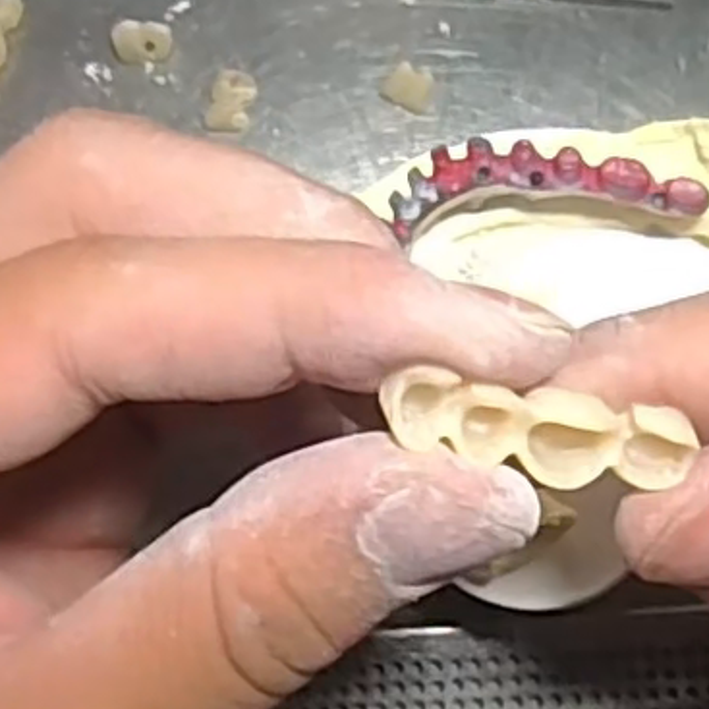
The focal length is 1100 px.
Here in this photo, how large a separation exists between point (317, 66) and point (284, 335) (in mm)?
137

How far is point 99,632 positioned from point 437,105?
0.478 ft

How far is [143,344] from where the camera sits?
0.351 ft

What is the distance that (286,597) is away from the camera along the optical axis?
111 mm

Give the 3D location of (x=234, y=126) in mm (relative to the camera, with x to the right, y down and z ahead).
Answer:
(-25, -47, 227)

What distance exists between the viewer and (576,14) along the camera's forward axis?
231mm

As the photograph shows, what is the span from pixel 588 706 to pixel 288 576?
11.3 centimetres

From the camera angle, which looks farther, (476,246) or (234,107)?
(234,107)

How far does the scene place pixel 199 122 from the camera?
0.744 ft

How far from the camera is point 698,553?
11.3 centimetres

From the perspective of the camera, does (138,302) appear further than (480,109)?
No

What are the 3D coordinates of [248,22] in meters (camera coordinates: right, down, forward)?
(-0.023, -0.071, 0.233)

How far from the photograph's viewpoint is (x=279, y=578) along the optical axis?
11.1cm

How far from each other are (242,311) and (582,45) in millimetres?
149

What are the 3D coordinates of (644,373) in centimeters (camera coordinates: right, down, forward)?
(2.9, 0.2, 11.2)

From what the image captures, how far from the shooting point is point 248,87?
0.23 m

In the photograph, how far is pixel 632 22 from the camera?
9.11 inches

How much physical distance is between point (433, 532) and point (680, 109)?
14.9 cm

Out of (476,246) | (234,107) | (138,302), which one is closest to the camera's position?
(138,302)

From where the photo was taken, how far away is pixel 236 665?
112 mm

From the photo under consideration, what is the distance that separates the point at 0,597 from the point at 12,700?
0.01 meters

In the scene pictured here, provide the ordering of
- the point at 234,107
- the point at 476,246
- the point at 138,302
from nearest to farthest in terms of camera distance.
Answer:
1. the point at 138,302
2. the point at 476,246
3. the point at 234,107
